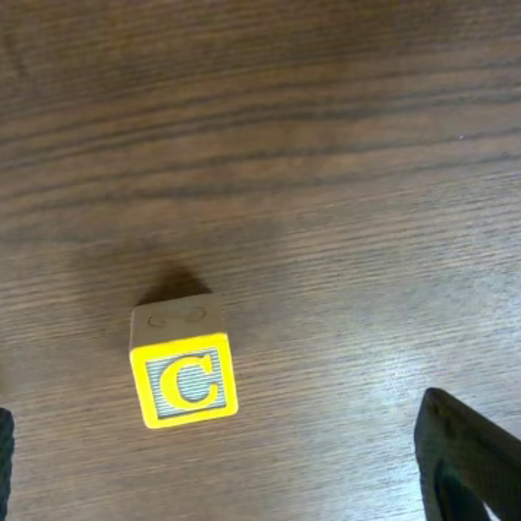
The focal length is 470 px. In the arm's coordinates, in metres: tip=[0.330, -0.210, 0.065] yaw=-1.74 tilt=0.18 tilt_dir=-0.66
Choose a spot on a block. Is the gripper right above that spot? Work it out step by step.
Block: pixel (180, 345)
Spot straight below the gripper: (182, 323)
Gap right in the picture: about -0.001 m
Gap up in the picture: about -0.004 m
Picture right, in the arm's axes = (cos(yaw), sin(yaw)) = (cos(-1.74), sin(-1.74)) = (-0.168, -0.986)
Picture up, in the arm's axes = (-sin(yaw), cos(yaw)) = (0.986, -0.168)
Move = gap right * picture right + gap up * picture up = -0.001 * (-0.168, -0.986) + (-0.004) * (0.986, -0.168) = (-0.004, 0.002) m
New position = tip + move = (0.330, -0.210) + (-0.004, 0.002) = (0.326, -0.208) m
Distance to move = sqrt((-0.004)^2 + 0.002^2) = 0.004 m
Lined up (within 0.02 m)? 0.004 < 0.02, so yes
